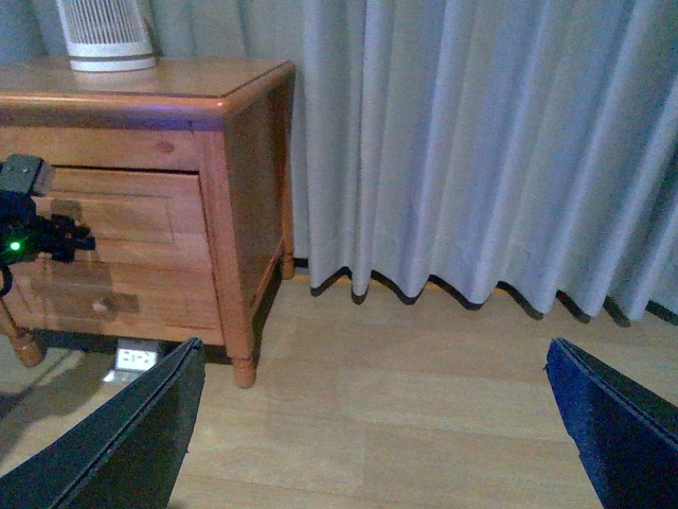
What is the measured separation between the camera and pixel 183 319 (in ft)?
2.110

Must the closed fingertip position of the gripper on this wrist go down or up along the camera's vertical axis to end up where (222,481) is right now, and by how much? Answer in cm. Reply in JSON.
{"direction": "down", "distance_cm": 30.6}

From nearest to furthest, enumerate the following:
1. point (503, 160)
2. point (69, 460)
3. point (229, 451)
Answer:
1. point (69, 460)
2. point (229, 451)
3. point (503, 160)

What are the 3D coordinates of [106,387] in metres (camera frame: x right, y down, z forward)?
(-0.425, 0.234, 0.764)

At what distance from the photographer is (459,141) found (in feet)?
2.631

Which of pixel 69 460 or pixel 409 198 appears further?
pixel 409 198

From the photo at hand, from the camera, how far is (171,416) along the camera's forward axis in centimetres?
8.3

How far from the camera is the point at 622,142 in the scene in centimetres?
75.0

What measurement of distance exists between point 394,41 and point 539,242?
0.493 metres

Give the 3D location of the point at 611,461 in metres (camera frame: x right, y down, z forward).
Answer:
(0.053, 0.039, 0.081)

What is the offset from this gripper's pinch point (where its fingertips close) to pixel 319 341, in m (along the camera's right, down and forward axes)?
(-0.049, 0.148, 0.775)

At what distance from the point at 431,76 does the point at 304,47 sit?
230mm

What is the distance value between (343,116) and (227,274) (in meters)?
0.416

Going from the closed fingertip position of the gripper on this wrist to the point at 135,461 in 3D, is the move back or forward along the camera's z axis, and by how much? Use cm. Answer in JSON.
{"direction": "back", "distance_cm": 2.8}

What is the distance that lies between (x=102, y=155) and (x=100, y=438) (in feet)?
1.769

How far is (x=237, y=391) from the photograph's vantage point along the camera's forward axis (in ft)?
2.494

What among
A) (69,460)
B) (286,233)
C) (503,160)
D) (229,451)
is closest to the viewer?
(69,460)

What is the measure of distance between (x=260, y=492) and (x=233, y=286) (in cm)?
30.1

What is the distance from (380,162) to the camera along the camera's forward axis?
2.760ft

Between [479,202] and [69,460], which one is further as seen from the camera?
[479,202]

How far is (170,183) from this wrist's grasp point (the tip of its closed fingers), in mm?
495

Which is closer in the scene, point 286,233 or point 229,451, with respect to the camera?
point 229,451

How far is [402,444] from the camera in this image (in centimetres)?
67.2

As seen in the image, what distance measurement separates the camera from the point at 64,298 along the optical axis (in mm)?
649

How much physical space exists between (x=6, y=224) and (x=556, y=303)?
102.1 cm

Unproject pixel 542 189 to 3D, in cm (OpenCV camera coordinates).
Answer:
(40.3, -13.9, 83.0)

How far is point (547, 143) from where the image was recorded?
0.777 m
